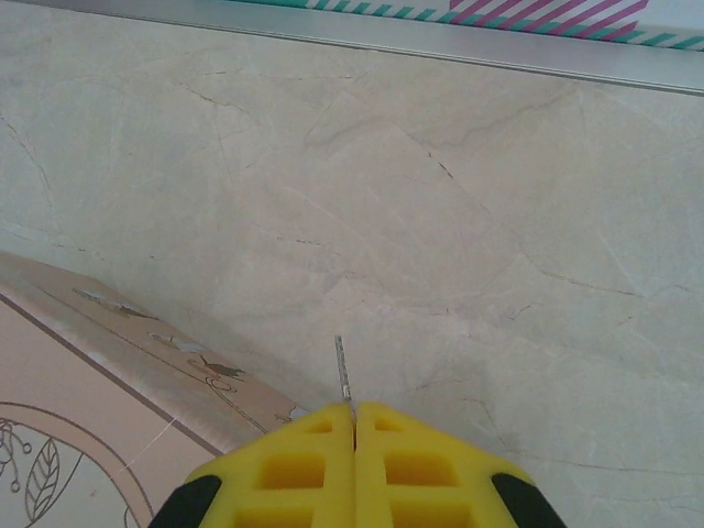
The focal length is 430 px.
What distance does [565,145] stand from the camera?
184 mm

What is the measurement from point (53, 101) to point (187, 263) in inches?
5.90

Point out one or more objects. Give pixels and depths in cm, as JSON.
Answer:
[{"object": "key", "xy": [342, 369], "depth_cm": 17.8}]

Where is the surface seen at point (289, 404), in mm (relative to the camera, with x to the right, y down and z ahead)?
(-22, 54, 169)

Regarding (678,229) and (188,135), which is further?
(188,135)

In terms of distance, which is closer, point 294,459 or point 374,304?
point 294,459

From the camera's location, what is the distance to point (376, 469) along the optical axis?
0.215ft

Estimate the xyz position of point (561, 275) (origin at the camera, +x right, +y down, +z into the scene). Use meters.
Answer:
(0.085, 0.004, 0.170)

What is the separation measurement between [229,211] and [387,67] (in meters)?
0.106

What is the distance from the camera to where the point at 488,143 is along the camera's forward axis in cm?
19.2

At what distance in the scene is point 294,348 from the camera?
18.6 cm

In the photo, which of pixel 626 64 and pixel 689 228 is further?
pixel 626 64

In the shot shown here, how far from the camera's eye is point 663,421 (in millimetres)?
150

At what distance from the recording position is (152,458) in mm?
106

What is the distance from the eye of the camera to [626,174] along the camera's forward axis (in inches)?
6.89

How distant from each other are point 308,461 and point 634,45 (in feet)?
0.757

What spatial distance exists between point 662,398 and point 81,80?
0.333 metres

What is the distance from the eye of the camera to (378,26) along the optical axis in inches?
9.03
